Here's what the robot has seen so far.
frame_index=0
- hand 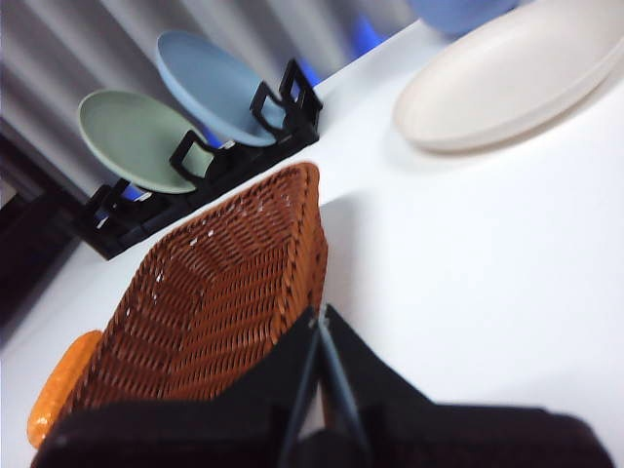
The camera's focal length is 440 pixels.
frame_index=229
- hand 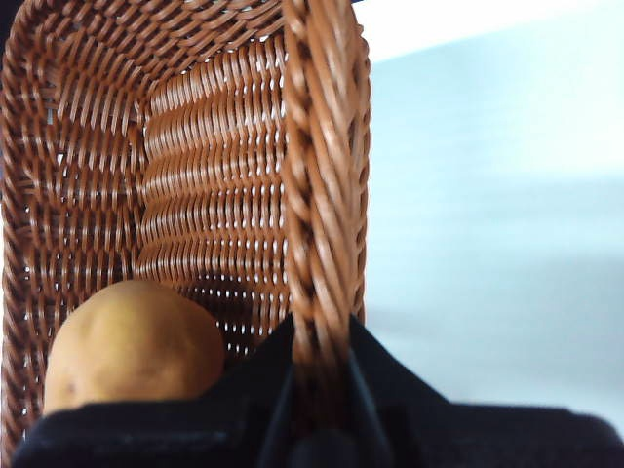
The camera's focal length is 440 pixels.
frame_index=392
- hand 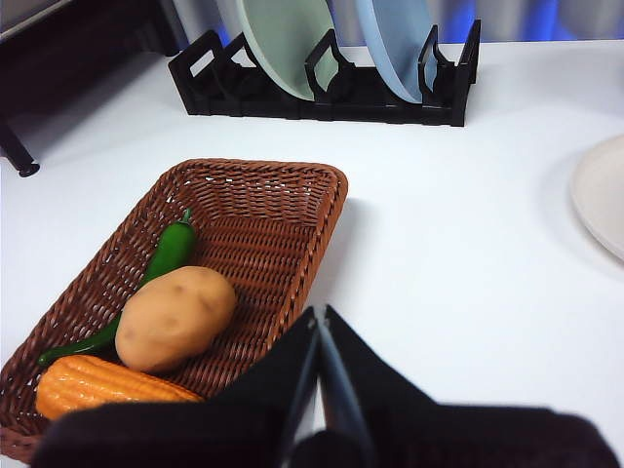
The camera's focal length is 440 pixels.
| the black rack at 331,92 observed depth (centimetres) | 60.4 |
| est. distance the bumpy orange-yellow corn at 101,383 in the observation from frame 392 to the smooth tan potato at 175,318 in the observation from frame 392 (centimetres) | 5.9 |
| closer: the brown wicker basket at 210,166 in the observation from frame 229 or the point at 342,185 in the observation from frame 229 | point at 342,185 in the observation from frame 229 |
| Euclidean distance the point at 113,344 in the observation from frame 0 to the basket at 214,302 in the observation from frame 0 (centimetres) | 8.8 |
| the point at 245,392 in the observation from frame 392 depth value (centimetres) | 8.1 |
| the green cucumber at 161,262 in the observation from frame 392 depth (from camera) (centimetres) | 38.6 |
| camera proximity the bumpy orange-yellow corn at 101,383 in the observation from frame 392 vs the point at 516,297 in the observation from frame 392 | bumpy orange-yellow corn at 101,383 in the observation from frame 392 |
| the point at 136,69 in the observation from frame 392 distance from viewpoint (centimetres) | 85.3 |
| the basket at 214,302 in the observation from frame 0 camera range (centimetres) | 39.7 |
